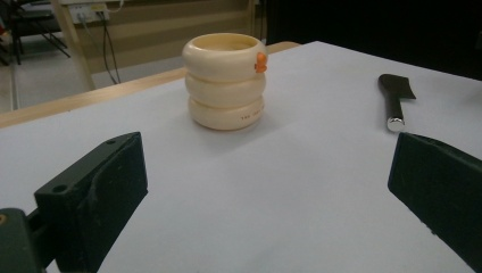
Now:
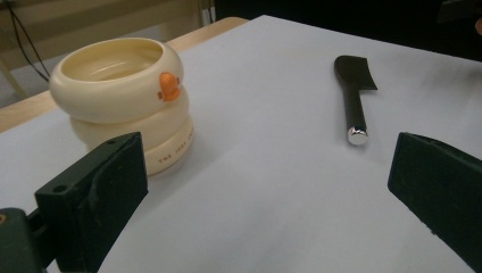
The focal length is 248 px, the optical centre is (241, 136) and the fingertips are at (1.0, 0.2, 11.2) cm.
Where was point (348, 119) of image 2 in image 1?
[387, 114]
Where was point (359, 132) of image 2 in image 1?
[397, 120]
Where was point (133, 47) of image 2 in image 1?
[230, 41]
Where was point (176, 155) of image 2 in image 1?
[253, 117]
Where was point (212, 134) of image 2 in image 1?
[276, 113]
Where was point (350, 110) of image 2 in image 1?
[390, 107]
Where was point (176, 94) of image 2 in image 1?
[264, 69]
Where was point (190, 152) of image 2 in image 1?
[260, 121]
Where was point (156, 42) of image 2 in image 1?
[250, 37]
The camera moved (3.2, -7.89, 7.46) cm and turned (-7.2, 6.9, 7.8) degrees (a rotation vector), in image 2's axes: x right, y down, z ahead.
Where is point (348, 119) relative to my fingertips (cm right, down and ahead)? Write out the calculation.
Same point in image 1: (387, 114)
Lens distortion: small
With the camera's turn undone = (387, 114) rotated by (7.2, -6.9, -7.8) degrees = (346, 67)
Disparity in y = 67 − 119 = -52 px
Pixels from centre = 67 − 136 = -69 px
Depth = (focal length × move down − pixels from centre × move ahead) / disparity = (248 × (-7.89) − (-69) × 7.46) / (-52) = (-1956.72 − (-514.74)) / (-52) = -1441.98 / (-52) = 27.7 cm
Right of the camera = (x − centre x) × depth / focal length = (348 − 241) × 27.7 / 248 = 12.0 cm
Down from the camera = (y − centre y) × depth / focal length = (119 − 136) × 27.7 / 248 = -1.9 cm
Offset = (right, down, depth) − fingertips = (12.0, -1.9, 27.7) − (1.0, 0.2, 11.2) = (11.0, -2.1, 16.5) cm
Is that point where the fingertips would close? no
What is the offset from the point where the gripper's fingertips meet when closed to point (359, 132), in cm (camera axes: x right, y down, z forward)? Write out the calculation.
Same point in image 1: (397, 120)
Lens distortion: small
With the camera's turn undone = (397, 120) rotated by (7.2, -6.9, -7.8) degrees = (355, 72)
Disparity in y = 72 − 132 = -60 px
Pixels from centre = 72 − 136 = -64 px
Depth = (focal length × move down − pixels from centre × move ahead) / disparity = (248 × (-7.89) − (-64) × 7.46) / (-60) = (-1956.72 − (-477.44)) / (-60) = -1479.28 / (-60) = 24.7 cm
Right of the camera = (x − centre x) × depth / focal length = (359 − 241) × 24.7 / 248 = 11.8 cm
Down from the camera = (y − centre y) × depth / focal length = (132 − 136) × 24.7 / 248 = -0.4 cm
Offset = (right, down, depth) − fingertips = (11.8, -0.4, 24.7) − (1.0, 0.2, 11.2) = (10.8, -0.6, 13.5) cm
Is that point where the fingertips would close? no
